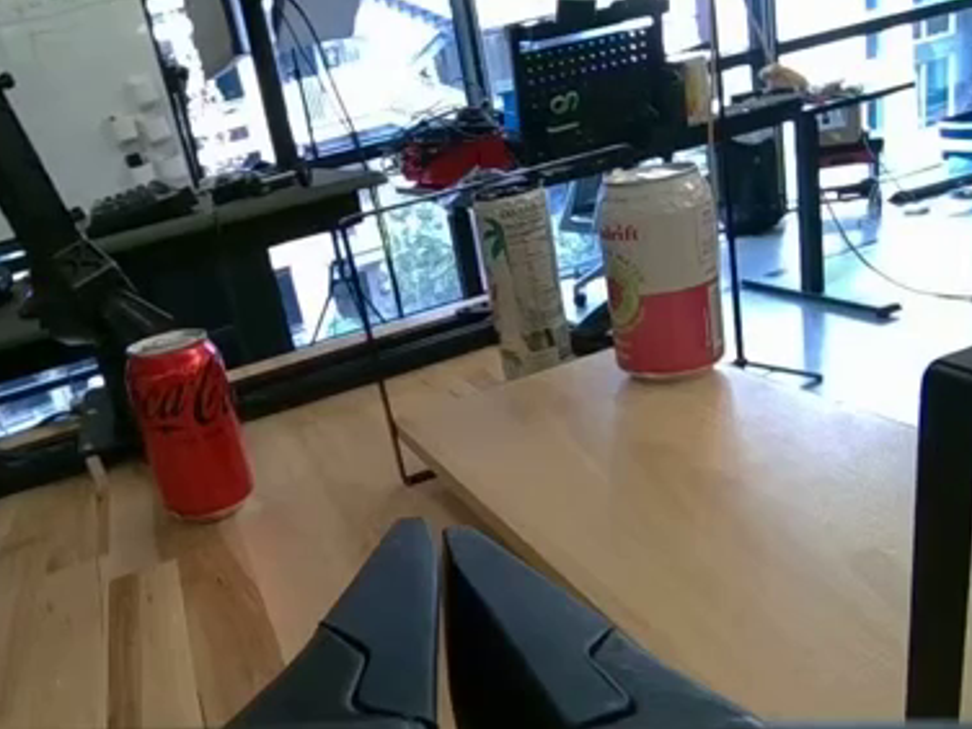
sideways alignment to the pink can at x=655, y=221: Right 14.4cm
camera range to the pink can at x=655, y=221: 47.1cm
